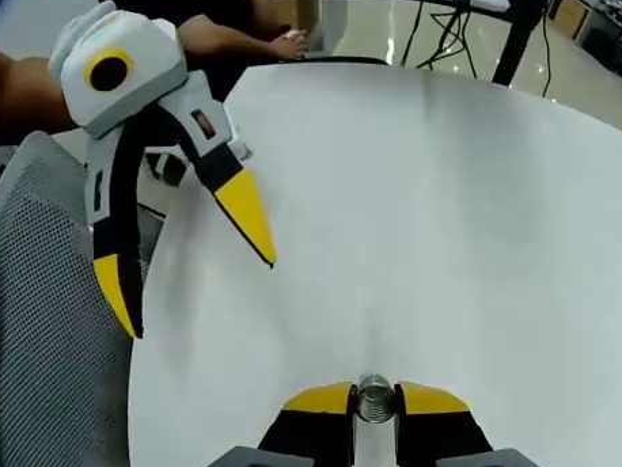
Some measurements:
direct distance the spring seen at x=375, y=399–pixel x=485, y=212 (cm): 19.9
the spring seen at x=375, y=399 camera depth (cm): 10.4
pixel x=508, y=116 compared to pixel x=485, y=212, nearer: pixel x=485, y=212
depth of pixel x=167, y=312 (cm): 21.9
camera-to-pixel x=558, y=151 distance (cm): 25.2
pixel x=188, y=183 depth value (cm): 28.5
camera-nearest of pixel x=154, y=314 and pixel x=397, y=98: pixel x=154, y=314
